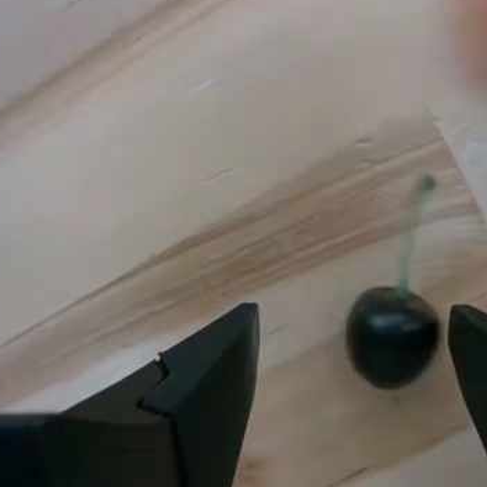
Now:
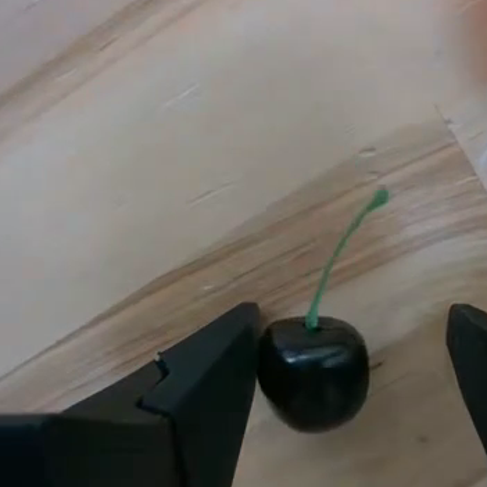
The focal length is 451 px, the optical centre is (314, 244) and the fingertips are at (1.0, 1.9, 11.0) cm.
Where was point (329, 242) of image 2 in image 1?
[325, 220]
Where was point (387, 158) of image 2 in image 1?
[380, 149]
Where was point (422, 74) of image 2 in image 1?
[412, 81]
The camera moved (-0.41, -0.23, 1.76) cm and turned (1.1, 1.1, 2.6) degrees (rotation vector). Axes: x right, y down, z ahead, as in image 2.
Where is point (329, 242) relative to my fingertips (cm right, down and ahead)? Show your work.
Same point in image 1: (325, 220)
Lens distortion: small
Without the rotation = (325, 220) rotated by (-1.1, -1.1, -2.6) degrees = (315, 228)
Parallax in x = 315 - 329 = -14 px
Pixels from centre = 315 - 314 = 1 px
Depth = (focal length * move right - pixels from centre * move ahead) / parallax = (451 * (-0.41) - 1 * 1.76) / (-14) = (-184.91 - 1.76) / (-14) = -186.67 / (-14) = 13.3 cm
Right of the camera = (x - centre x) * depth / focal length = (329 - 314) * 13.3 / 451 = 0.4 cm
Down from the camera = (y - centre y) * depth / focal length = (242 - 244) * 13.3 / 451 = -0.1 cm
From the fingertips = (right, down, depth) - fingertips = (0.4, -0.1, 13.3) - (1.0, 1.9, 11.0) = (-0.6, -2.0, 2.3) cm
If I closed now, would that point be between the fingertips? no
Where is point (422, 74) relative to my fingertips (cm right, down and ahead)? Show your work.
Same point in image 1: (412, 81)
Lens distortion: small
Without the rotation = (412, 81) rotated by (-1.1, -1.1, -2.6) degrees = (395, 87)
Parallax in x = 395 - 422 = -27 px
Pixels from centre = 395 - 314 = 81 px
Depth = (focal length * move right - pixels from centre * move ahead) / parallax = (451 * (-0.41) - 81 * 1.76) / (-27) = (-184.91 - 142.56) / (-27) = -327.47 / (-27) = 12.1 cm
Right of the camera = (x - centre x) * depth / focal length = (422 - 314) * 12.1 / 451 = 2.9 cm
Down from the camera = (y - centre y) * depth / focal length = (74 - 244) * 12.1 / 451 = -4.6 cm
From the fingertips = (right, down, depth) - fingertips = (2.9, -4.6, 12.1) - (1.0, 1.9, 11.0) = (1.9, -6.5, 1.1) cm
If I closed now, would that point be between the fingertips? no
